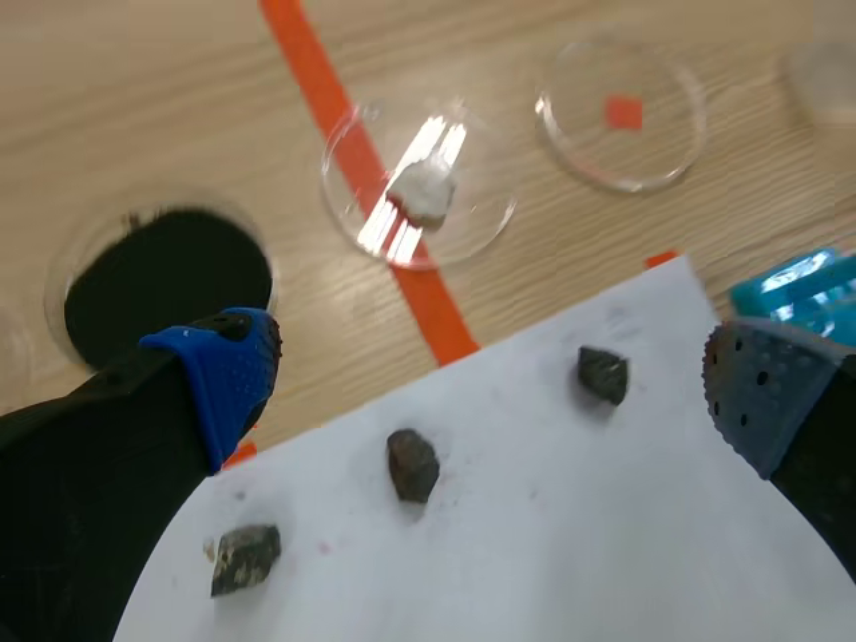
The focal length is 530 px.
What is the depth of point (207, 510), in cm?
20.0
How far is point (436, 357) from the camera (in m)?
0.23
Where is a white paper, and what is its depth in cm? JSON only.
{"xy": [535, 537], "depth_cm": 21.5}
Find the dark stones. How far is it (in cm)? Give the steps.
Position in the image: (412, 463)
Edges: (404, 428), (423, 503)
Apparent span = √((423 − 404)² + (503 − 428)²) = 77 px
Actual span ≈ 2.9 cm
Distance = focal length × actual span / apparent span = 530 × 2.9 / 77 = 20.0 cm
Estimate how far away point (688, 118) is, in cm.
28.5
